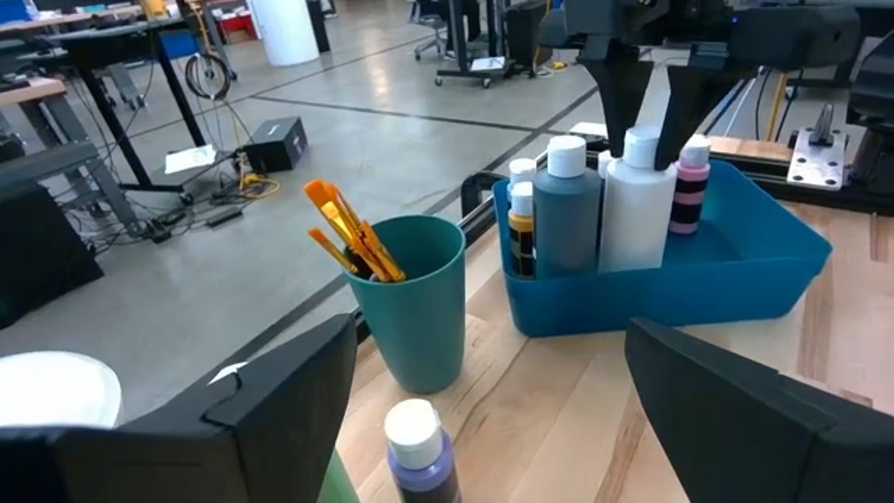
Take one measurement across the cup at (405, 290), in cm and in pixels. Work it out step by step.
Actual size ≈ 13.4 cm
Edge pixels: (405, 215), (405, 390)
Apparent size = 390 - 215 = 175 px
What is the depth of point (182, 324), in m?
1.826
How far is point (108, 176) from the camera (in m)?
2.344
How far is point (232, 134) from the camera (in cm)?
350.6
